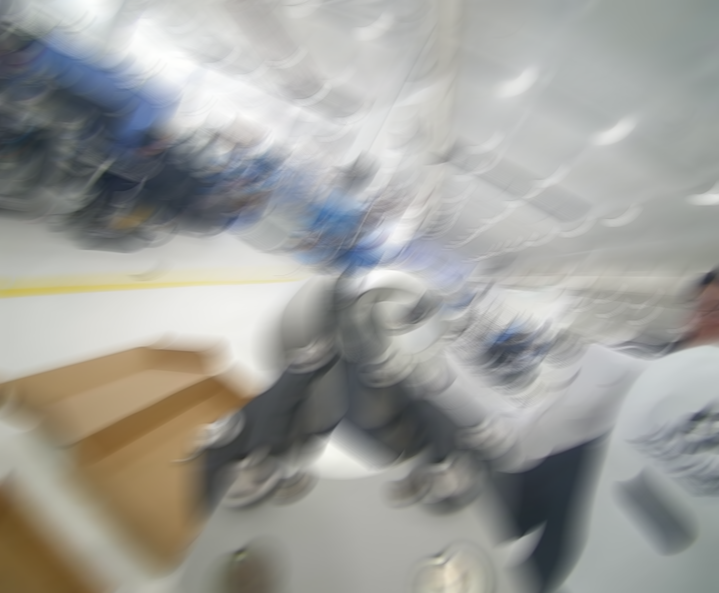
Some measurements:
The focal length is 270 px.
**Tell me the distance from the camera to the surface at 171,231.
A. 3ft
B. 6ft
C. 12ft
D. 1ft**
C.

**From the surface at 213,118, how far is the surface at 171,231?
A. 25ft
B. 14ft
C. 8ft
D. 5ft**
B.

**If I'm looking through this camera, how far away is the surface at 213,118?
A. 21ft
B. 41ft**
A.

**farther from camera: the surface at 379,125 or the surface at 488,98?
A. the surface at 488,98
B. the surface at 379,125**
B.

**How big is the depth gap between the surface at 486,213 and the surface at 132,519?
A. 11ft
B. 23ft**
B.

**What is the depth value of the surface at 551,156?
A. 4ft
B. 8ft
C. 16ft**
C.

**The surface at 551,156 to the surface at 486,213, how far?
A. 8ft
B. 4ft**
A.

